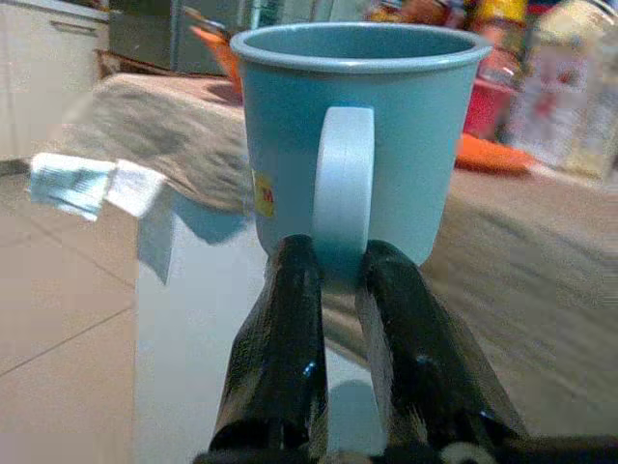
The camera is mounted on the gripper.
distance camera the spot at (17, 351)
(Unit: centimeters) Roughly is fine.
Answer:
about 99 cm
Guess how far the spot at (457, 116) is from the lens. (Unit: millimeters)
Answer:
about 123 mm
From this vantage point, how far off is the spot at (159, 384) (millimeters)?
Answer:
about 584 mm
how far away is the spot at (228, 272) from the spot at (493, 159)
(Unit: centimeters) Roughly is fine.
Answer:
about 30 cm
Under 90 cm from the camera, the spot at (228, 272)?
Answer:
yes
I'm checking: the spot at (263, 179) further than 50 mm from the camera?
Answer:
yes
